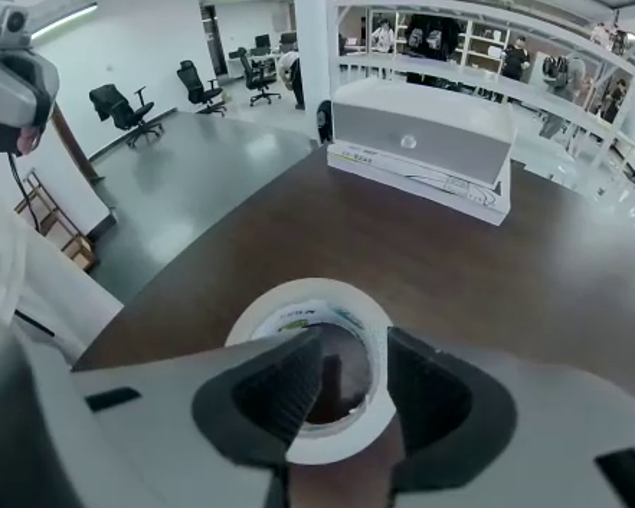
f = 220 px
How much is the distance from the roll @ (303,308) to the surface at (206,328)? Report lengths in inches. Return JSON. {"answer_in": 4.3}
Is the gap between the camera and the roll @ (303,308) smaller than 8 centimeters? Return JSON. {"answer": false}
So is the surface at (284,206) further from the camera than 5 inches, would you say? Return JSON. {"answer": true}
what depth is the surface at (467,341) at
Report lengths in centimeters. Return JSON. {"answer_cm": 15.0}
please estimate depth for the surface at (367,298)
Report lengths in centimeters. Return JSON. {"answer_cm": 14.2}
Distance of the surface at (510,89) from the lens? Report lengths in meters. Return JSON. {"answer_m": 0.757}
